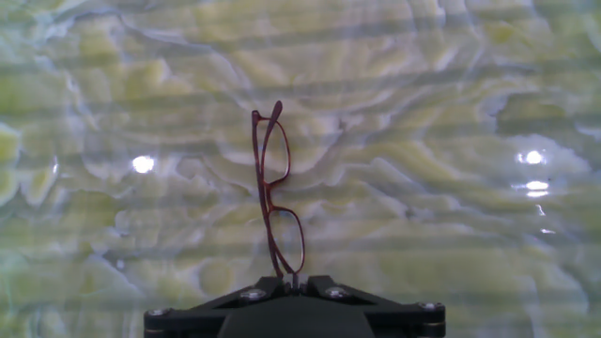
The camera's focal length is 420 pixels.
Question: Relative to the camera, is the point at (574, 223) farther off than the point at (128, 255)? Write 1 for yes and 0 for no.
Answer: 0

Question: At what distance from the camera does the point at (419, 53) appear?
Answer: about 307 millimetres

Question: which one is more distant the point at (394, 268) or the point at (34, 72)
Answer: the point at (34, 72)

Question: Find the distance between the point at (419, 53) and the point at (128, 255).
Answer: about 272 millimetres

Question: How far away does the point at (161, 51) sit from the point where this was shot?
Answer: about 338 millimetres

